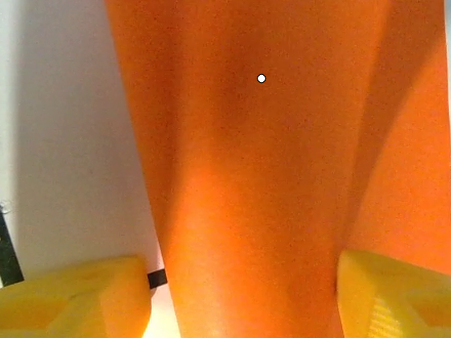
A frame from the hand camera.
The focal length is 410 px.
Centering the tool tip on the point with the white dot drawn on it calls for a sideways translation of 6 millimeters right.
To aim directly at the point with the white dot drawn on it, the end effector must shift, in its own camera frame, up.
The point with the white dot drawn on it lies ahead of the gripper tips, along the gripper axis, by 18 millimeters.
